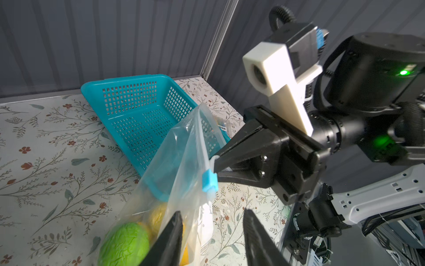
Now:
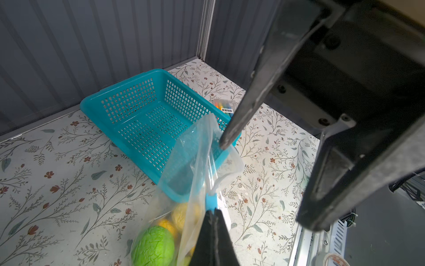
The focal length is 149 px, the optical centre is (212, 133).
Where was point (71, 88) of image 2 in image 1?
[73, 72]
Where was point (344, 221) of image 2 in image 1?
[320, 257]
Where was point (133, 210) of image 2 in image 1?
[108, 206]
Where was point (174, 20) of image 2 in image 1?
[186, 38]
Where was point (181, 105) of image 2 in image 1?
[179, 113]
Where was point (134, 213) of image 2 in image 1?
[109, 209]
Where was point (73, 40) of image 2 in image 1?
[91, 29]
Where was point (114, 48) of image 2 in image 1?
[126, 47]
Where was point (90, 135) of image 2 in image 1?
[81, 121]
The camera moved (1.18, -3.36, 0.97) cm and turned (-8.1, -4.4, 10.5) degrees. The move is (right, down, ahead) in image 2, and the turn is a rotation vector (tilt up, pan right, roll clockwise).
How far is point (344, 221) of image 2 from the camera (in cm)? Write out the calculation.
Match in image 1: (320, 257)
Lens distortion: small, but non-square pixels can throw off triangulation
Depth by eye ≈ 45.8 cm
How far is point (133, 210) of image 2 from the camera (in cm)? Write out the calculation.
Match in image 1: (108, 206)
Lens distortion: small, but non-square pixels can throw off triangulation
Depth by eye ≈ 34.7 cm
